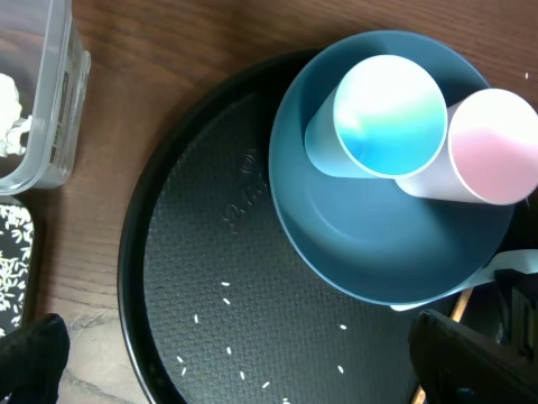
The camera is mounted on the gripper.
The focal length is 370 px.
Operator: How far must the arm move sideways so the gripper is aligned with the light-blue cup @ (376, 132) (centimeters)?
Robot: Roughly 10.1 centimetres to the right.
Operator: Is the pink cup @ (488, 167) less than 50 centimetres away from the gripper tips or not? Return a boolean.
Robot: true
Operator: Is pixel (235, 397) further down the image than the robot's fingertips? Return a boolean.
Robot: True.
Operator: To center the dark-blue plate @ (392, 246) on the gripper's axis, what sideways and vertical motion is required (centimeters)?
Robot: The gripper should go 12.8 centimetres to the right and 9.4 centimetres down.
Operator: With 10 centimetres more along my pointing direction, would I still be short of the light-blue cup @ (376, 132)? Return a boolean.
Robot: true
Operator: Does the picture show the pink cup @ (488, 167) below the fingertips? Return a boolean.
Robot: False.
